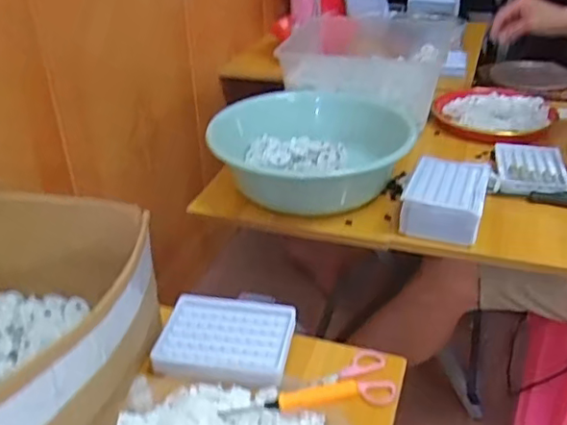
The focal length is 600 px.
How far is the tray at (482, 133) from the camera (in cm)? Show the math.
Endpoints: (432, 115), (558, 115)
Real span ≈ 23.3 cm
Apparent span = 558 − 432 = 126 px
Depth = focal length × real span ÷ apparent span = 600 × 23.3 ÷ 126 = 111.0 cm
